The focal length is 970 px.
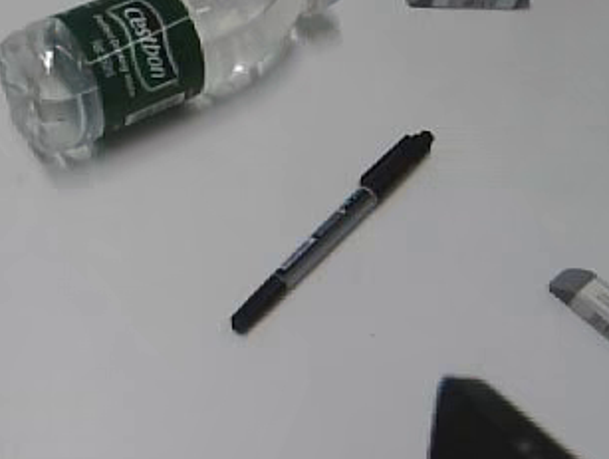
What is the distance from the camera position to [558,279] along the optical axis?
433 mm

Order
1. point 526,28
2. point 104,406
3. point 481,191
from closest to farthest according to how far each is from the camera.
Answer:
point 104,406 < point 481,191 < point 526,28

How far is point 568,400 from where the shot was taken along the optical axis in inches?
15.90

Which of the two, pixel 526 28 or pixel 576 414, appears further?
pixel 526 28

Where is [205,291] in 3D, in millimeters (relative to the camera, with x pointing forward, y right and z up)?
(409, -42, -26)

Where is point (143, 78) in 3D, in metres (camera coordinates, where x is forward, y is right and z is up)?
(0.419, -0.070, 0.066)

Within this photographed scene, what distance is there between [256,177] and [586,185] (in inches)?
6.01

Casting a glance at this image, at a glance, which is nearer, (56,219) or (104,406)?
(104,406)

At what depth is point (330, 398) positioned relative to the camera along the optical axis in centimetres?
38.8

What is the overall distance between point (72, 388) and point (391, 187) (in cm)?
17.3

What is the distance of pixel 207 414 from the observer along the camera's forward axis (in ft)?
1.235

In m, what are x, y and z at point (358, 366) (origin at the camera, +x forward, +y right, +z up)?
(0.398, 0.021, -0.054)

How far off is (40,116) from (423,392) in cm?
19.7

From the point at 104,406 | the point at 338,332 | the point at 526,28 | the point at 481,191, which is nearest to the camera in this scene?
the point at 104,406

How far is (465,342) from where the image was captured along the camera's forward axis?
41.2 cm

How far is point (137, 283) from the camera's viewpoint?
0.406 meters

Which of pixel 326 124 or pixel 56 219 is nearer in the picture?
pixel 56 219

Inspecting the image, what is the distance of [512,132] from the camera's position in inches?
19.17

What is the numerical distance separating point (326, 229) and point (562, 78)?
16.7cm

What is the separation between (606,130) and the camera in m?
0.495

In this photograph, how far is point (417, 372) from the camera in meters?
0.401

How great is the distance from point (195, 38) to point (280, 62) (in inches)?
2.95
